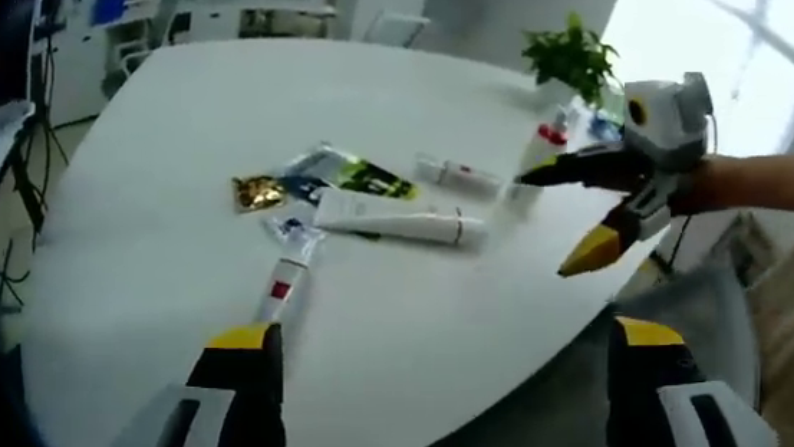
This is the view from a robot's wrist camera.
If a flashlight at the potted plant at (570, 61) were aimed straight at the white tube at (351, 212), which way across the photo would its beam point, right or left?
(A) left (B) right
(A)
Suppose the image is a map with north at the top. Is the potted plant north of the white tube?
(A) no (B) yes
(B)
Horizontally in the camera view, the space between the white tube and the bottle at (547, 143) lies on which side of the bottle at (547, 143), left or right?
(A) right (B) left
(B)
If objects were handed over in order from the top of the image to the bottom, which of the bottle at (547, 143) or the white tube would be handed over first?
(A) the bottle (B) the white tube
(A)
